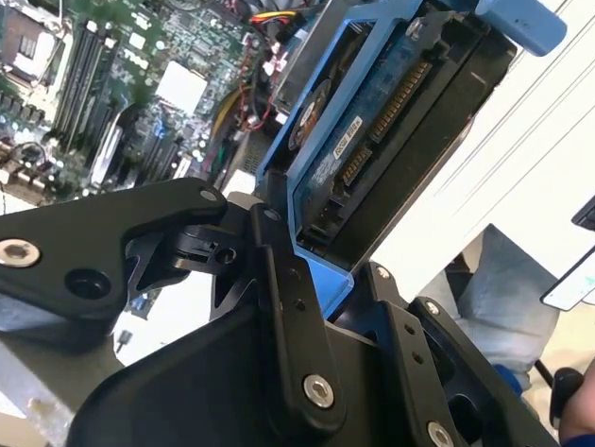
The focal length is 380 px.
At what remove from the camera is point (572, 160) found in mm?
558

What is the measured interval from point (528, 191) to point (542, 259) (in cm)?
28.2

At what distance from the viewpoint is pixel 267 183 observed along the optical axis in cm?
15.2

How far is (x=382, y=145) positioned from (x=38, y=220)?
0.09m

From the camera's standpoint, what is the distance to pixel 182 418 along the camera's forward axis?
58 millimetres

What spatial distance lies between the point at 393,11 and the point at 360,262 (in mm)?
91

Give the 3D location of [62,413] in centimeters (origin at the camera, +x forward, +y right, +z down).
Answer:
(5.7, -3.6, 2.9)

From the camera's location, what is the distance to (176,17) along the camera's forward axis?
38.8cm

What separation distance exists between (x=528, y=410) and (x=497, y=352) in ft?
3.40

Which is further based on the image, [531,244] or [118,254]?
[531,244]

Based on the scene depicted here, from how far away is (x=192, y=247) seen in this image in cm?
10.4

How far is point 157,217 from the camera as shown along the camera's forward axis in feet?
0.29

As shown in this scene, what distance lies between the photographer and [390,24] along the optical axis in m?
0.13

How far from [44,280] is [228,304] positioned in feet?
0.15

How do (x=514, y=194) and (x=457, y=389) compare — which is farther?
(x=514, y=194)

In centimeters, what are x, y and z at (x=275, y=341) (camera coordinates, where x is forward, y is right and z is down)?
(7.2, -0.4, 2.3)

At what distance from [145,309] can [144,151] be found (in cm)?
19.2

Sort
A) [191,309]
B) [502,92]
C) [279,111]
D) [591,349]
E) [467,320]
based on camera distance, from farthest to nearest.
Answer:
[591,349] > [467,320] > [502,92] > [191,309] > [279,111]

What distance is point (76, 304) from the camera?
0.206 ft

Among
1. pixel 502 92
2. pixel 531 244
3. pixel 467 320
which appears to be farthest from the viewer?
pixel 467 320

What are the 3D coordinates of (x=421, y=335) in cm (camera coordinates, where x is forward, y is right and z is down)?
(9.6, 3.2, 2.9)

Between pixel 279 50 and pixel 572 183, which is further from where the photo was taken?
pixel 572 183

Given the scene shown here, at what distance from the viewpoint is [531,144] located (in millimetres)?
492
